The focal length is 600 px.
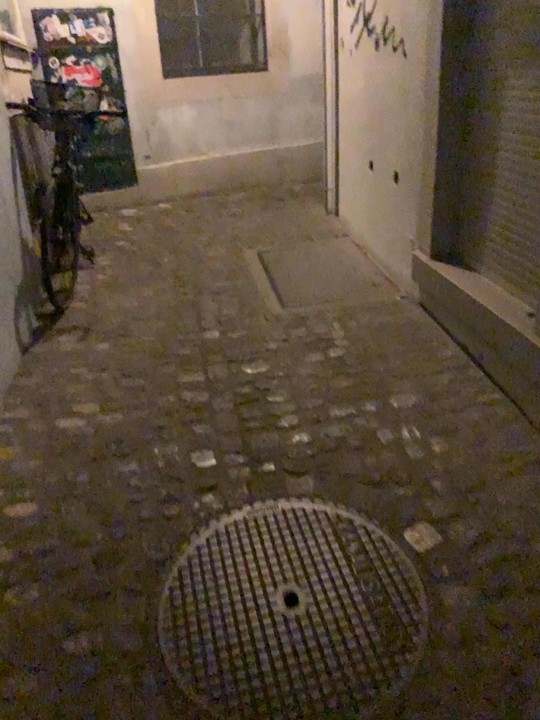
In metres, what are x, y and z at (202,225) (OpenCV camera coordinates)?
(-0.49, -0.94, 4.43)

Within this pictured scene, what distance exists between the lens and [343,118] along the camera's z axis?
394 centimetres

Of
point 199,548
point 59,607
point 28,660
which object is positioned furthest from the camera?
point 199,548

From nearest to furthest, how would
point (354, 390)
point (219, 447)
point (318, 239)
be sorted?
point (219, 447) < point (354, 390) < point (318, 239)

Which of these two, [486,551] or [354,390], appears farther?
[354,390]

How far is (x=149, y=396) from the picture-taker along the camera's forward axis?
7.86 ft

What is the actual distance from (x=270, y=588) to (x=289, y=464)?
50 cm

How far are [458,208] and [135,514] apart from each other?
1.86 metres

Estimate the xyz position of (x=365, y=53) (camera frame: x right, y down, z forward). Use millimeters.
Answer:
(539, -1662, 3348)

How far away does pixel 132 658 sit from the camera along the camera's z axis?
4.64 feet

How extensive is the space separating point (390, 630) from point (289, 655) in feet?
0.83

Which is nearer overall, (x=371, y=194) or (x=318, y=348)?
(x=318, y=348)

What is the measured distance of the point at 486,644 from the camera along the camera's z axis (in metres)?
1.39

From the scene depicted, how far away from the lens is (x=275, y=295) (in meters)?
3.21

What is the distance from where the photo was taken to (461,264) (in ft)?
8.73

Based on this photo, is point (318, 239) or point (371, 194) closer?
point (371, 194)

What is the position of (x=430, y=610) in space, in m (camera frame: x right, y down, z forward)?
(0.40, 0.64, 1.48)

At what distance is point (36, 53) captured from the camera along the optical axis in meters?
4.12

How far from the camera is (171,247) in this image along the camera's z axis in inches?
158

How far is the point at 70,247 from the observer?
315 centimetres

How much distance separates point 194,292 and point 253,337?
664 millimetres

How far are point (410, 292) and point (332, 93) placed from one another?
1.87 meters

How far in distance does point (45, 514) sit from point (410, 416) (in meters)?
1.26
